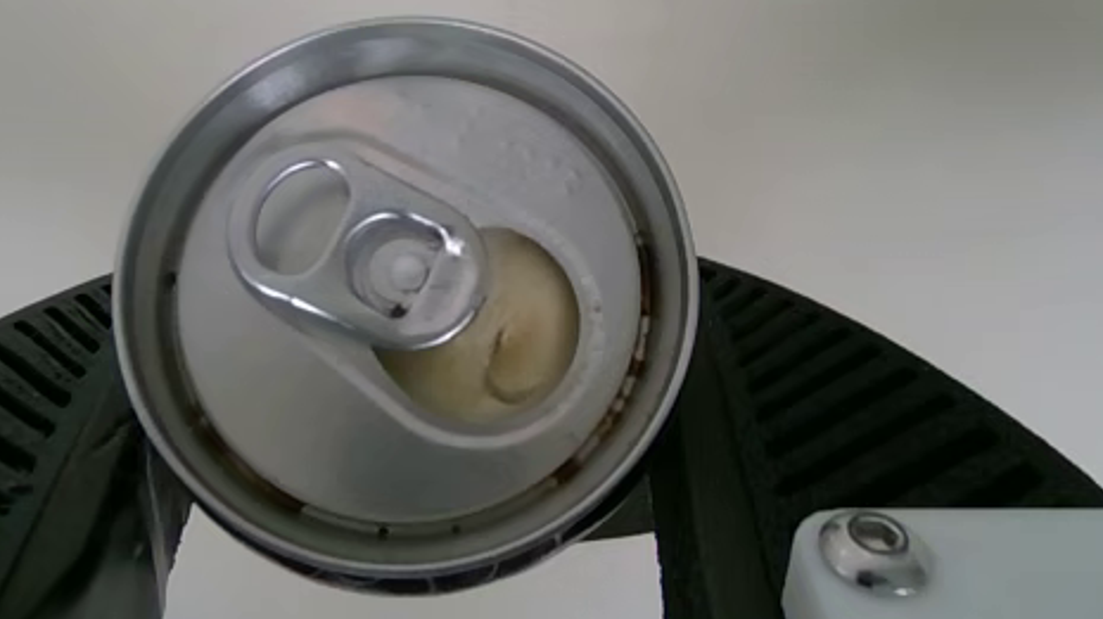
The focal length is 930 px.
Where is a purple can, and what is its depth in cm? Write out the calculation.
Pixel: (240, 361)
Edge pixels: (277, 559), (535, 43)
Size in pixels = √((535 − 277)² + (559 − 43)²) = 577 px
Physical size ≈ 6.3 cm
Distance from the camera = focal length × physical size ÷ size in pixels = 930 × 6.3 ÷ 577 = 10.2 cm
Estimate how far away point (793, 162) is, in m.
0.375
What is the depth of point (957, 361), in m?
0.363
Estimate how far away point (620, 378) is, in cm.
10.0
